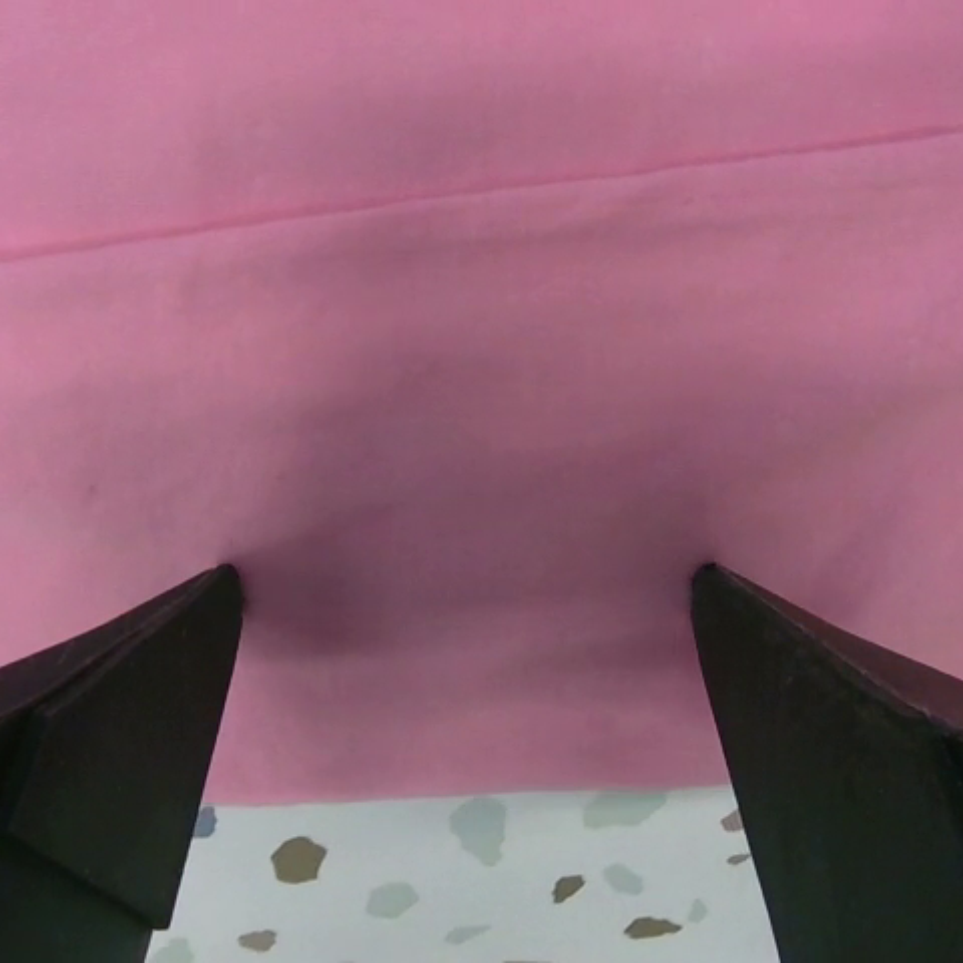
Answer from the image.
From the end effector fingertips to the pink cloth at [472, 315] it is 5 cm.
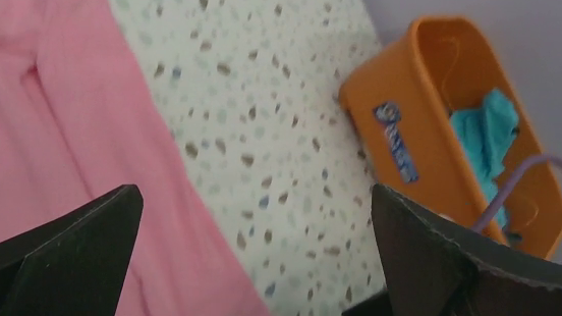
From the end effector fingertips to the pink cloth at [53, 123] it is 31 cm.
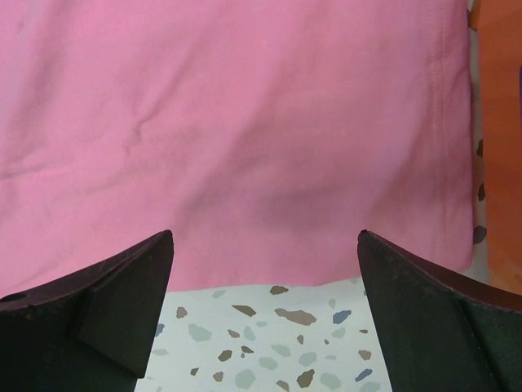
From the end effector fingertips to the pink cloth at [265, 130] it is 8 cm.
